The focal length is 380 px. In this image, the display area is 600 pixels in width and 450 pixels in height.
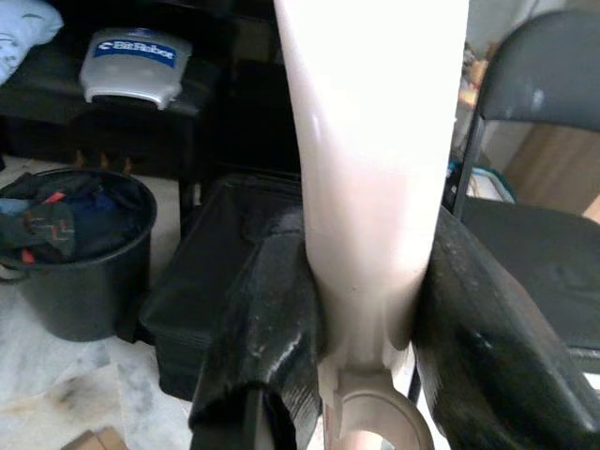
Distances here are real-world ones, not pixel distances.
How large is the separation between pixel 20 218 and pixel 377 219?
76.9 centimetres

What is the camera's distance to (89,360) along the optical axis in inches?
30.15

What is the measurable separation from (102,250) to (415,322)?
69.9cm

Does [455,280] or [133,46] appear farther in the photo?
[133,46]

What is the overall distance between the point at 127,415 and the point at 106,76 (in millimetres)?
617

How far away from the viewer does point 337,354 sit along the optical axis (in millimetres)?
70

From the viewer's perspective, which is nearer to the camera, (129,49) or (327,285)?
(327,285)

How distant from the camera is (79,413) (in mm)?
689

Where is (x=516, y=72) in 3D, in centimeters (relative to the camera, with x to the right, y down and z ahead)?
(33.4, -22.6, 60.0)

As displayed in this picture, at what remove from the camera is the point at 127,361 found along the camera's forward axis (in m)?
0.78

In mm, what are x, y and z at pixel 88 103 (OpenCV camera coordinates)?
(-364, -189, 632)

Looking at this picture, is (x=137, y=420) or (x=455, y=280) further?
(x=137, y=420)

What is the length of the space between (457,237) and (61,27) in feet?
3.09

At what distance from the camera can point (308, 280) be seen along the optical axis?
0.203 feet

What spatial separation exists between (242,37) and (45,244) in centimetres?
58.4

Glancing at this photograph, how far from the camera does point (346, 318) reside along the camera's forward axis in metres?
0.07

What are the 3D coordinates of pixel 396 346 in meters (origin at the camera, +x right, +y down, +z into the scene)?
(0.017, 0.024, 0.070)

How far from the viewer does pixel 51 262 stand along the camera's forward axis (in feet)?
2.02

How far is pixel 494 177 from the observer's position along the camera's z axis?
3.811 ft

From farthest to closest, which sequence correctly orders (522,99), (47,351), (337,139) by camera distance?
(47,351), (522,99), (337,139)

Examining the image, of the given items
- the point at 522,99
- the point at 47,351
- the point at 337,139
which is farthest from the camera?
the point at 47,351

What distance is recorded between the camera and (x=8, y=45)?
632 mm

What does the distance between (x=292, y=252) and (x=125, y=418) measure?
0.81 m
